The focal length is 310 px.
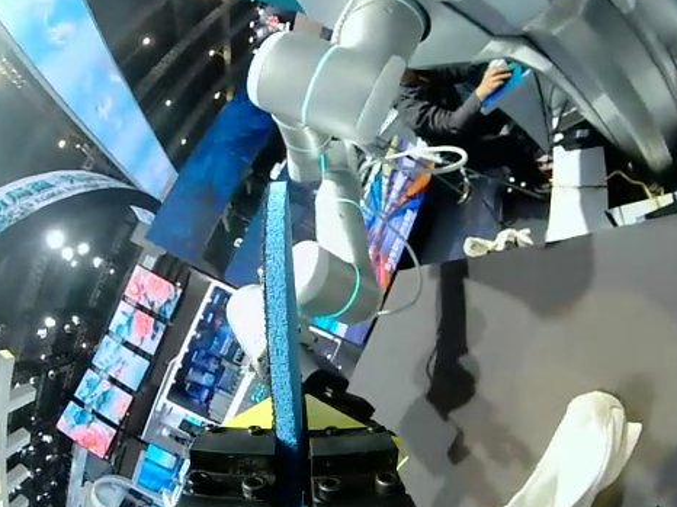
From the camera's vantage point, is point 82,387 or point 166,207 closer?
point 166,207

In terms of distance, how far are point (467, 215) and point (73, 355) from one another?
296.41 inches

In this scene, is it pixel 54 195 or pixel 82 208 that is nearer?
pixel 54 195

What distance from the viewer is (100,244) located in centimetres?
467.9

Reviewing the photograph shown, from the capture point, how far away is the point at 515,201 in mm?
1752

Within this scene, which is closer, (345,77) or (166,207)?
(345,77)

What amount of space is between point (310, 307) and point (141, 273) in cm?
654.8

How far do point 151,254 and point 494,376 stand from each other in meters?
6.746

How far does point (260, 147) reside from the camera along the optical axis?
2354 mm

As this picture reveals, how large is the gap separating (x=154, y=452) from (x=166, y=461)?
1.018 ft

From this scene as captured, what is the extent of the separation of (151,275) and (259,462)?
676.1cm

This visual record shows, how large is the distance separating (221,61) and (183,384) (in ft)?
23.180

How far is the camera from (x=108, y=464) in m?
3.993

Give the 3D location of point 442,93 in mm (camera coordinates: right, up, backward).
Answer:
(537, 814, -1348)

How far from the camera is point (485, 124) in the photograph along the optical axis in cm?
118.7

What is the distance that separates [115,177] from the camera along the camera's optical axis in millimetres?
4250

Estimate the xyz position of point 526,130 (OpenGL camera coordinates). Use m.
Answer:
(0.763, 0.511, -0.999)

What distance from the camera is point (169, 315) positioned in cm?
554.1

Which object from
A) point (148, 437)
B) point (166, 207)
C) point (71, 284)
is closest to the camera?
point (166, 207)

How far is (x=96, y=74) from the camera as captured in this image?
8.650 ft

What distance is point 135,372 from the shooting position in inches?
200.28

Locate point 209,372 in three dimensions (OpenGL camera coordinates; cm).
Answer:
(-258.4, -238.8, -550.1)

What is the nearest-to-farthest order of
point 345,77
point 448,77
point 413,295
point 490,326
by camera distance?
point 345,77 < point 490,326 < point 413,295 < point 448,77
